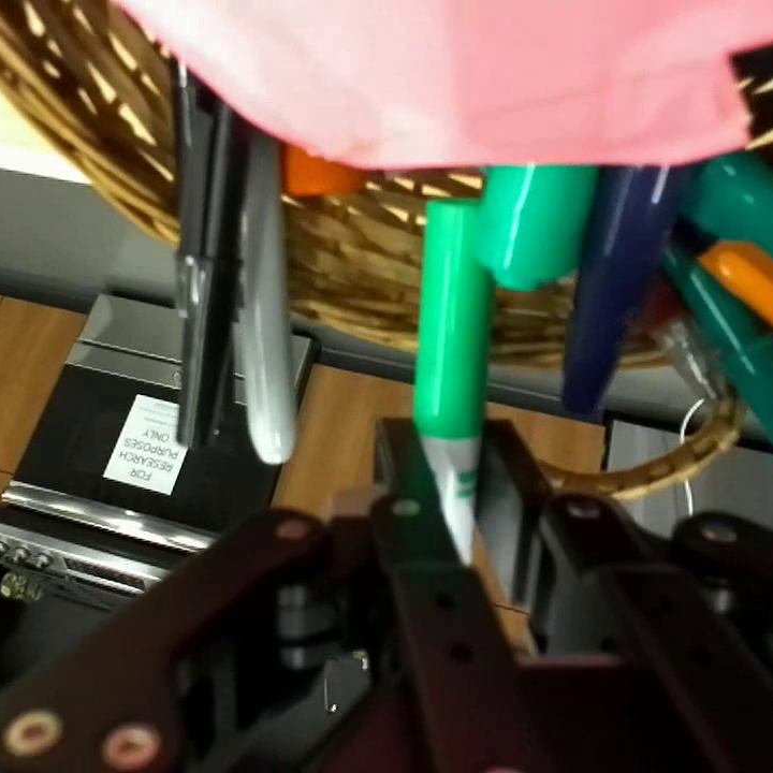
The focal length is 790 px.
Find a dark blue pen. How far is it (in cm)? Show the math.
Position in the image: (604, 270)
Edge pixels: (579, 268), (647, 294)
Span in the image = √((647 − 579)² + (294 − 268)²) = 73 px
Physical span ≈ 1.1 cm
Distance = focal length × physical span / span in the image = 790 × 1.1 / 73 = 11.9 cm
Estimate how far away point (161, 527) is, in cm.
220.5
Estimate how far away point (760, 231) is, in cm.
11.9
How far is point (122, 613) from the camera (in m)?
0.099
